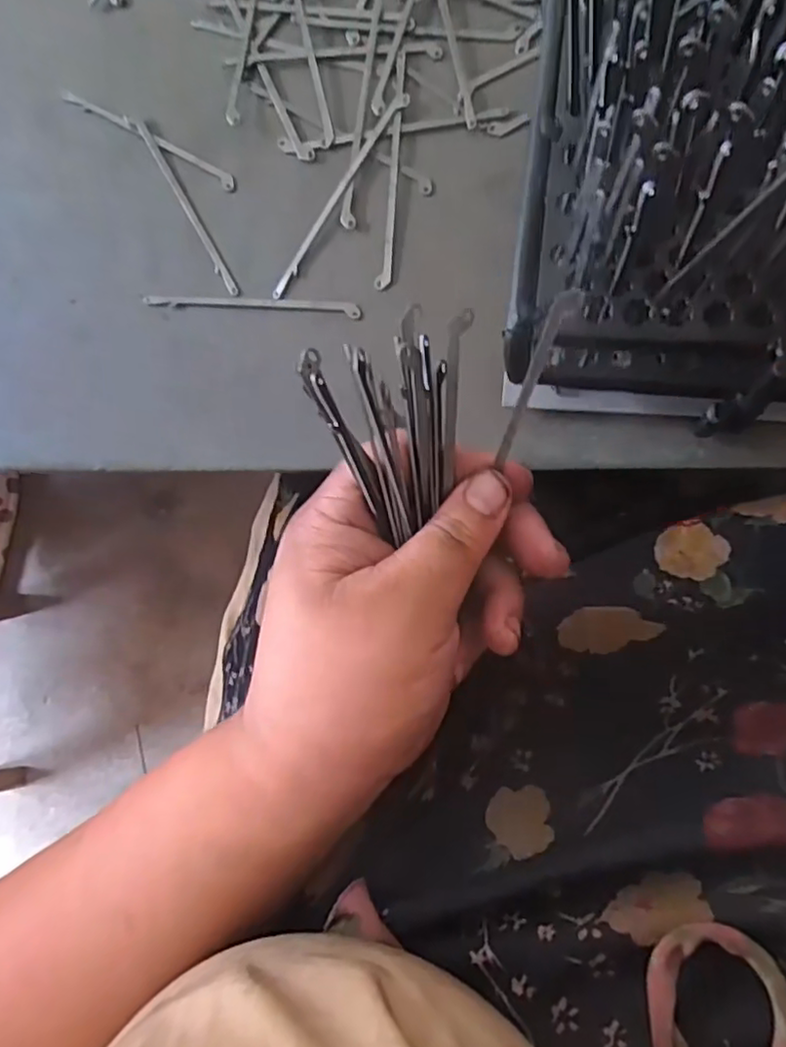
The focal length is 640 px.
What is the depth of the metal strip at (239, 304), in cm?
32.1
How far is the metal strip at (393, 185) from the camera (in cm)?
30.8
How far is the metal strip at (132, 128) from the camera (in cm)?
33.0
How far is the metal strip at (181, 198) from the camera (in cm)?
32.7
